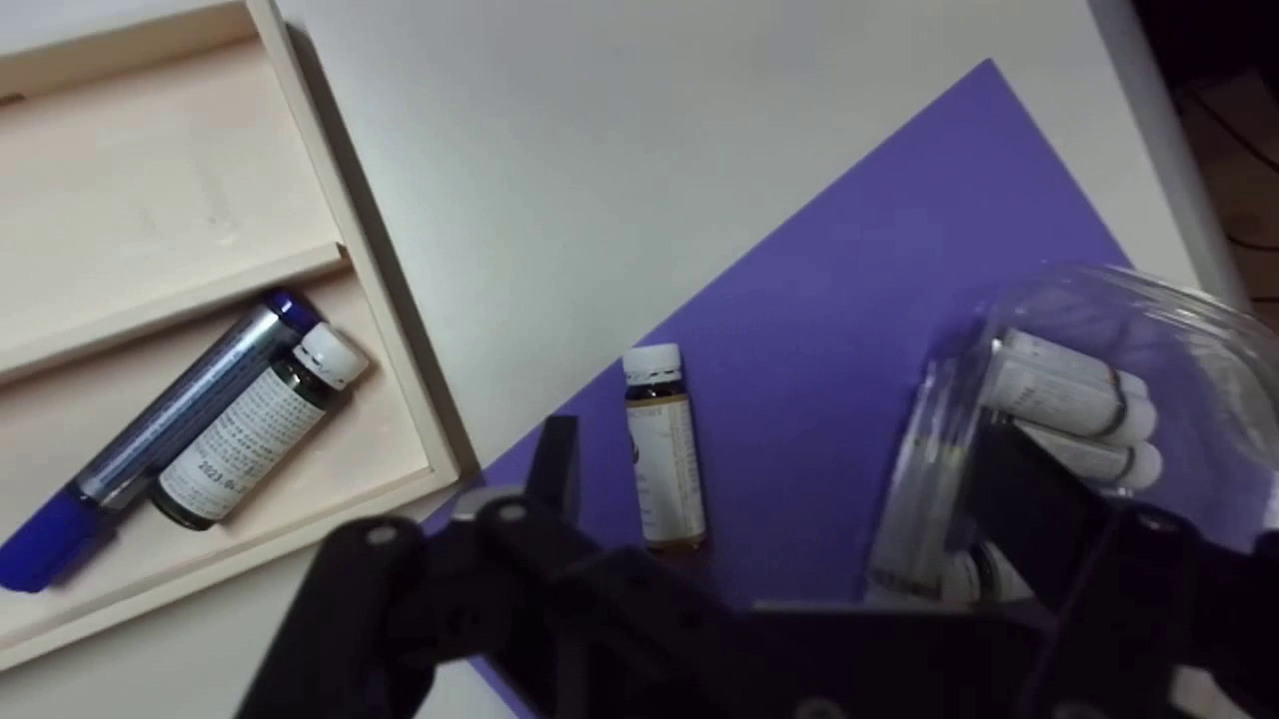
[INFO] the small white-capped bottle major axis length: 3.0 in
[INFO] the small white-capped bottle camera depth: 10.7 in
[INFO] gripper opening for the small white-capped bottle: 0.9 in
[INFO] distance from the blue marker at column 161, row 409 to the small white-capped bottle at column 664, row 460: 6.7 in
